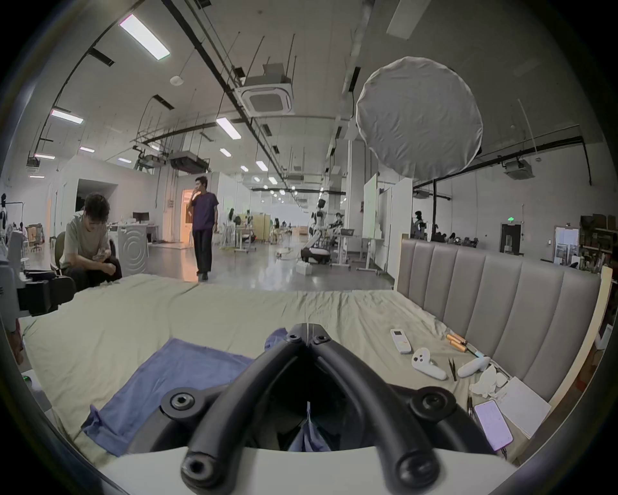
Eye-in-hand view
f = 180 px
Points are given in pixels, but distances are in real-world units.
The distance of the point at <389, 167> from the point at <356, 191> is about 485 cm.
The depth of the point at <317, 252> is 419 cm.
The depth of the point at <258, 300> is 89 cm.
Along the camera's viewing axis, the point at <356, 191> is 574 cm out.
